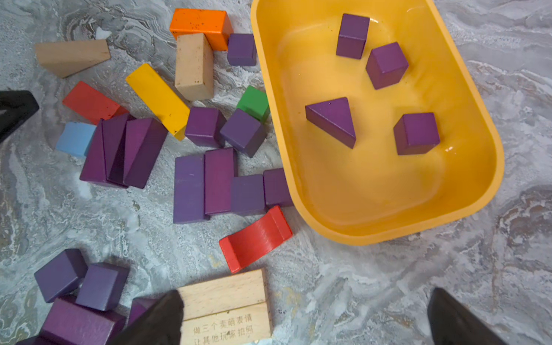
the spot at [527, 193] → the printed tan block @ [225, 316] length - 298 millimeters
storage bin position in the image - [265, 58]
